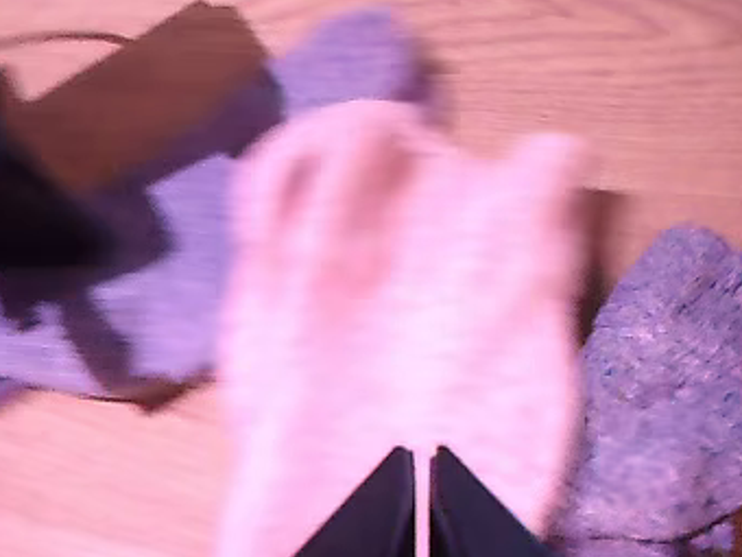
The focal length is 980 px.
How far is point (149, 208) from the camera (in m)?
0.363
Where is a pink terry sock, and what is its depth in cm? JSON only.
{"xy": [391, 309], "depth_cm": 31.6}
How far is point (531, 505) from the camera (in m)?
0.272
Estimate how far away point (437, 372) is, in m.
0.303
